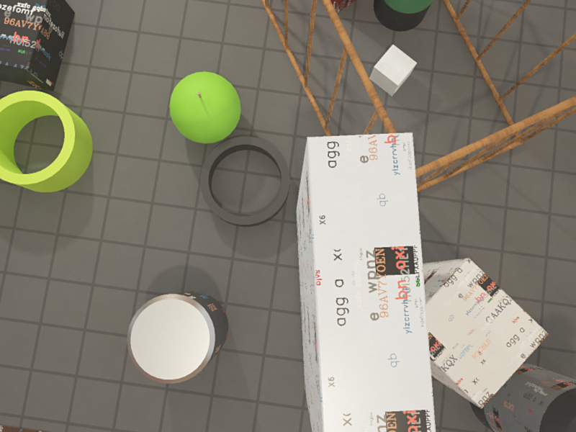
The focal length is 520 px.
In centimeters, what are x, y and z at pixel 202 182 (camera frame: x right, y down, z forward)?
(-8.8, -3.5, 53.8)

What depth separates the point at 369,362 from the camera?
0.841 feet

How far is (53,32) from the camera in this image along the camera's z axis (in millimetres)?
549

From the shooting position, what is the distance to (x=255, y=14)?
0.586 metres

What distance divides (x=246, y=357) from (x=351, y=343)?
0.304 meters

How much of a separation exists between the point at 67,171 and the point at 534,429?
0.480 meters

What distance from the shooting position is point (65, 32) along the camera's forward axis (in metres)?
0.573

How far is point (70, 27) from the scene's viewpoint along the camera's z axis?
1.904 feet

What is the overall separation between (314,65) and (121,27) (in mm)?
221

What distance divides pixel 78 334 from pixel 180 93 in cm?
27.1

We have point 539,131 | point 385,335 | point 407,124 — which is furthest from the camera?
point 407,124

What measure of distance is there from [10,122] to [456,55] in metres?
0.487

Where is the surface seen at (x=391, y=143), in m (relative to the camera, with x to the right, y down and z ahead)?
(0.054, -0.038, 0.270)

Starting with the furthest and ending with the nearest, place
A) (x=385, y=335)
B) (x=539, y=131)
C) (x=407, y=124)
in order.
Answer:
(x=407, y=124) → (x=539, y=131) → (x=385, y=335)

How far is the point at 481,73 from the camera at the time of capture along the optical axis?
575mm

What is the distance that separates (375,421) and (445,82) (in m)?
0.429

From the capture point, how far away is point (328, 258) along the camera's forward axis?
0.862 ft

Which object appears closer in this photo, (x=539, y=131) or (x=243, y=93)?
(x=539, y=131)

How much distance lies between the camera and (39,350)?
540mm

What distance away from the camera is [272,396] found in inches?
21.08

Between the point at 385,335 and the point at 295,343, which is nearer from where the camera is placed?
the point at 385,335

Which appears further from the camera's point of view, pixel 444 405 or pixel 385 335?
pixel 444 405

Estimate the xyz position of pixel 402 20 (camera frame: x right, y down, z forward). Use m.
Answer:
(0.123, -0.210, 0.560)
